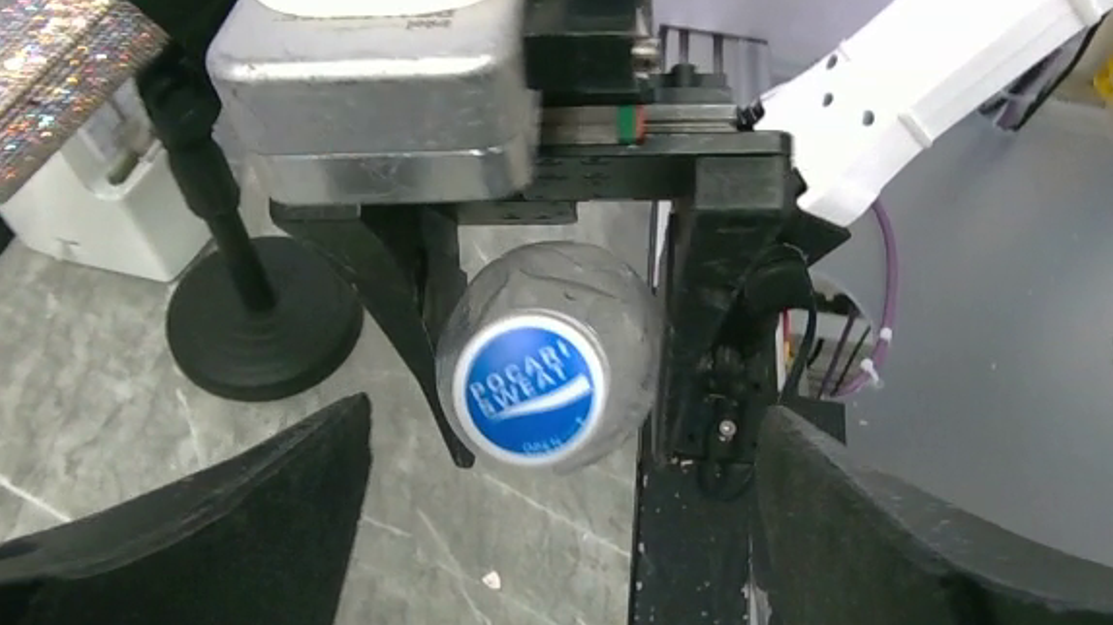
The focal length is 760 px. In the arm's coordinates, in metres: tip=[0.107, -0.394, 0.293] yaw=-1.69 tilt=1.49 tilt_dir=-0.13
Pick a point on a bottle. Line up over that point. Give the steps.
Bottle: at (551, 340)
Going straight down, the gripper lands at: (564, 421)
Error right in the image ≈ -0.004 m
Error up in the image ≈ 0.008 m
Image right, in the arm's axes = (cos(yaw), sin(yaw)) = (cos(-1.69), sin(-1.69)) = (-0.119, -0.993)
Image up, in the arm's axes = (-sin(yaw), cos(yaw)) = (0.993, -0.119)
Move = error right × image right + error up × image up = -0.004 × (-0.119, -0.993) + 0.008 × (0.993, -0.119) = (0.008, 0.003) m
Goal = tip + move = (0.107, -0.394) + (0.008, 0.003) = (0.115, -0.391) m
Distance to move = √(0.008² + 0.003²) = 0.009 m
Lined up before moving (within 0.02 m)? 0.009 < 0.02, so yes
